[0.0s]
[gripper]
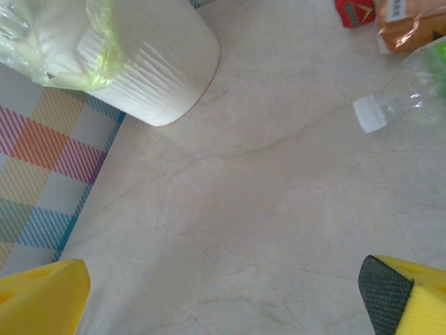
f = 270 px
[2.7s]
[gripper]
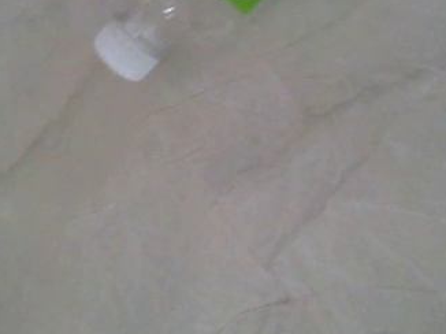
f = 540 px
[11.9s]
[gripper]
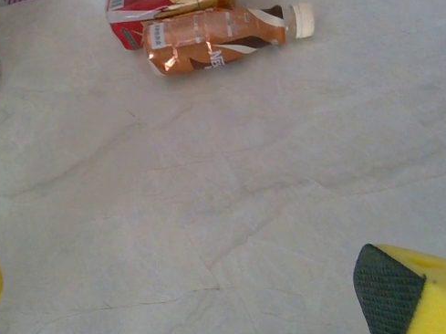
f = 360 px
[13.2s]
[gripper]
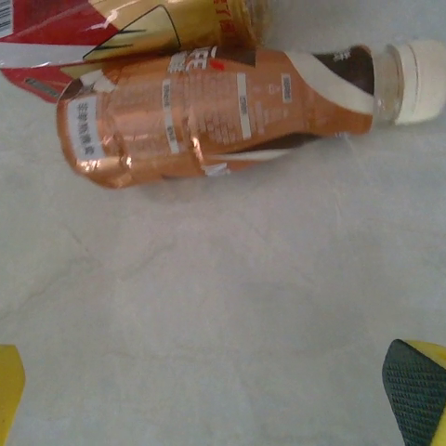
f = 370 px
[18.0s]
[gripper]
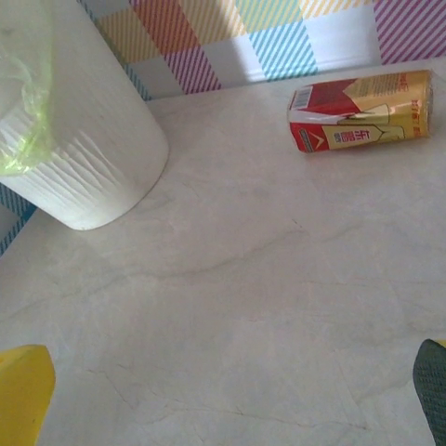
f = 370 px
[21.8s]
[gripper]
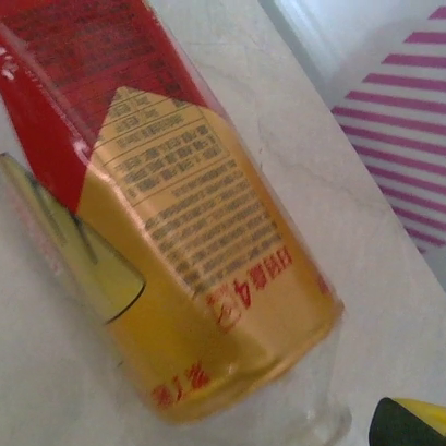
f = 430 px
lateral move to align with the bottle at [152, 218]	0.5 cm left
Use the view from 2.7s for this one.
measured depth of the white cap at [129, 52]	26.8 cm
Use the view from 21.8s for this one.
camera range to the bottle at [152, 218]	10.0 cm
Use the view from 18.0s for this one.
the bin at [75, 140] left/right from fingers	18.6 cm left
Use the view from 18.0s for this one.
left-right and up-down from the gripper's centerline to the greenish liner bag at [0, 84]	22.5 cm left, 4.0 cm up
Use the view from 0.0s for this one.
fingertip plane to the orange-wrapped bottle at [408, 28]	19.9 cm
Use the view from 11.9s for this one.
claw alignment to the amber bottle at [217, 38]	4.0 cm right, 0.1 cm up
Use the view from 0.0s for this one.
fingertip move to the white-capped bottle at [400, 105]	14.5 cm right, 2.1 cm up, 15.4 cm forward
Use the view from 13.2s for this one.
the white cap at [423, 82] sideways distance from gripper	8.5 cm right
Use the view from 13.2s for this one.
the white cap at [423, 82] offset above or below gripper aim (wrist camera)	6.0 cm up
